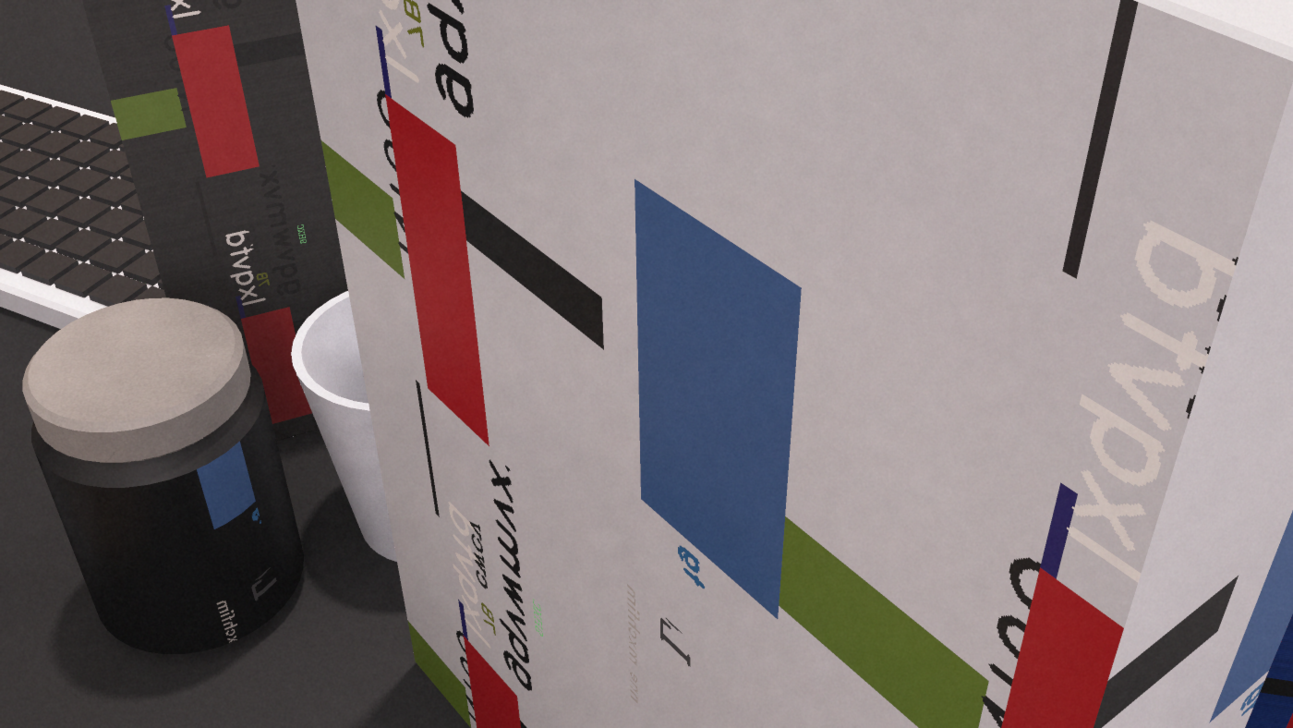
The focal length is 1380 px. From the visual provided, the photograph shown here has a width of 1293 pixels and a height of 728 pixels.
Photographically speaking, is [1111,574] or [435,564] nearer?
[1111,574]

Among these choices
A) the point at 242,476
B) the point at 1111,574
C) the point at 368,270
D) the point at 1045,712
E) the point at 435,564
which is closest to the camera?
the point at 1111,574

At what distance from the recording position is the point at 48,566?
1.519ft

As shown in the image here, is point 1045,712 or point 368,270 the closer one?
point 1045,712

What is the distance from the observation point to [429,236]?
28.6 centimetres

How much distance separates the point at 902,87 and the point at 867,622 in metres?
0.089

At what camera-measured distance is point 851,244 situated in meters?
0.178

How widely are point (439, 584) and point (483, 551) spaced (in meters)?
0.045

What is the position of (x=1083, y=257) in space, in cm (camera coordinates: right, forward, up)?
(4.7, 14.8, 1.1)

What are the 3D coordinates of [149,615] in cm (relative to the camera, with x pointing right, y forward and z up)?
(-14.9, 41.4, -7.6)

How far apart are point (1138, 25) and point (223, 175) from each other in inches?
14.18

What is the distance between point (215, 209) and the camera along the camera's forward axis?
1.465 ft

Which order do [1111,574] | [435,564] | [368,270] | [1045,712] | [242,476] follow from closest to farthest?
[1111,574] → [1045,712] → [368,270] → [435,564] → [242,476]

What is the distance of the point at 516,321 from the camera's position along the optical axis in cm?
26.9

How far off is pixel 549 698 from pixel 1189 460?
22.0 cm

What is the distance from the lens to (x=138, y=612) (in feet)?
1.359

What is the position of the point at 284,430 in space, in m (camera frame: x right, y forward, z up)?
(-0.133, 0.509, -0.025)

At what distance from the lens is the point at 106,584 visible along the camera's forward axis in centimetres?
41.0

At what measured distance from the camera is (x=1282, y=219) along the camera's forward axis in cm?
13.5

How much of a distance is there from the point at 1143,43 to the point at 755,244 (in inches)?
2.85

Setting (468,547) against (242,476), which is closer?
(468,547)

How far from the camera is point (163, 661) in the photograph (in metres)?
0.431

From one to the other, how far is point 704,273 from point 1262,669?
110mm
